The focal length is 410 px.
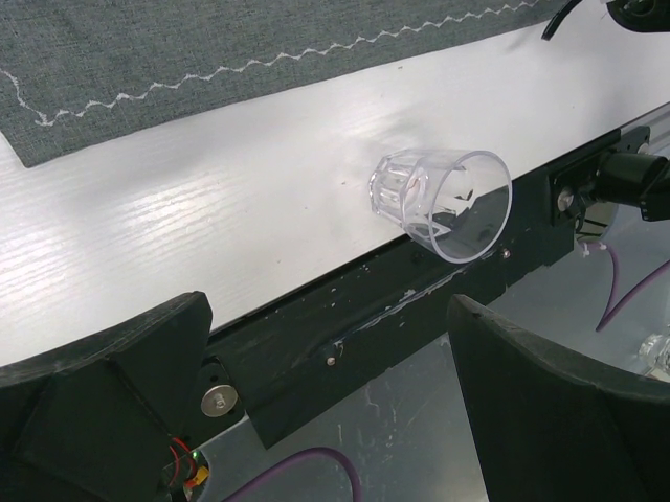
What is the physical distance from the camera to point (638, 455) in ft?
0.184

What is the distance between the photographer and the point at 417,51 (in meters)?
0.332

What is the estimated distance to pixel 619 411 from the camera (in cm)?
5.8

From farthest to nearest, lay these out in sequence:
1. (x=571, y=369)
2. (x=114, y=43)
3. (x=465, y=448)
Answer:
(x=465, y=448)
(x=114, y=43)
(x=571, y=369)

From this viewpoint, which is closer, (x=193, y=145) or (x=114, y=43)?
(x=114, y=43)

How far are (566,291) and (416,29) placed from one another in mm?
422

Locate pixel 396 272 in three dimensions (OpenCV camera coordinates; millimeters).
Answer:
(55, 17, 396)

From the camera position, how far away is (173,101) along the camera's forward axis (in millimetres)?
256

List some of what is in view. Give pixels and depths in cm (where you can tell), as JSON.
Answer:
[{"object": "black rail", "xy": [418, 282], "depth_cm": 41.4}, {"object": "clear glass", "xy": [446, 199]}]

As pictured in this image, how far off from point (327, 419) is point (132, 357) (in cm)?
34.3

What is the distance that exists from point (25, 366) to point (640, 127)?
0.666 meters

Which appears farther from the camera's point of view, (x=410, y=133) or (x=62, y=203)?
(x=410, y=133)

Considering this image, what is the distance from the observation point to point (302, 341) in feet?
1.191

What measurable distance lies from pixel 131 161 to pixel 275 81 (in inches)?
4.34

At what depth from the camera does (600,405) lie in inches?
2.44

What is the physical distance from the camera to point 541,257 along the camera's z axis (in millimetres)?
511

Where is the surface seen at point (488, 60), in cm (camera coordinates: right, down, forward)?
(13.7, -17.9, 37.2)

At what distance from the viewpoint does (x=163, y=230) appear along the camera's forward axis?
0.278 metres
